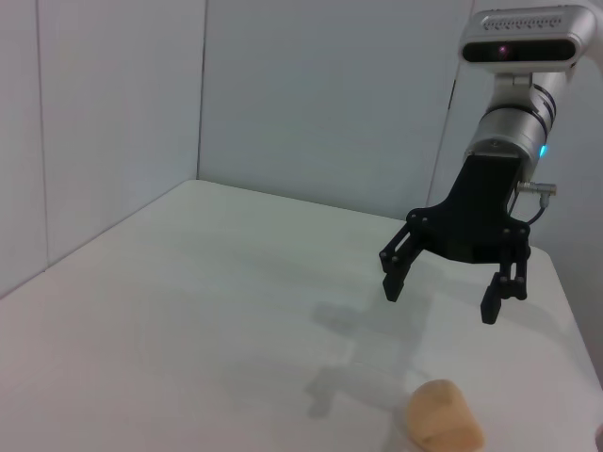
For this image, determine the depth of the spot at pixel (29, 429).
Answer: 16.7 in
Depth to the spot at pixel (42, 253), please.
Answer: 24.6 in
I need the depth offset of the spot at pixel (466, 347) relative to the spot at pixel (107, 429), please.
Answer: 6.4 in
ok so the spot at pixel (334, 80) and the spot at pixel (506, 396), which one is further away from the camera in this shot
Answer: the spot at pixel (334, 80)
Depth of the spot at pixel (87, 352) from the viewer?
Answer: 20.3 in
Give me the direct distance from the spot at pixel (87, 352) to the spot at pixel (107, 429).
Answer: 4.0 in
So how far is the spot at pixel (506, 396) from the spot at pixel (334, 80)?
Answer: 21.4 in
